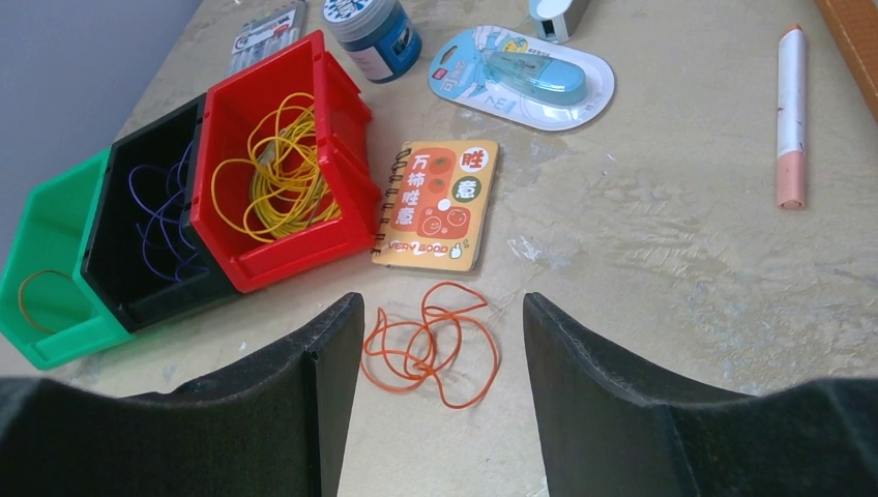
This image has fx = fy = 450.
The small orange notebook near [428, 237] or the red bin near [302, 69]: which is more compact in the real world?

the small orange notebook

Given that the black bin near [138, 292] won't move, must the red bin near [302, 69] go left or right to reach it?

left

With respect to the picture, does the red bin near [302, 69] head down or up to reach the small orange notebook?

down

which way does the small orange notebook need to move to get to the green bin near [65, 308]? left or right?

left

Relative to the photo, should the green bin near [65, 308] be pushed down or up so it arrives at the red bin near [302, 69]?

up

Relative to the photo, should the red bin near [302, 69] be pushed down or up so it arrives at the black bin near [138, 292]?

down

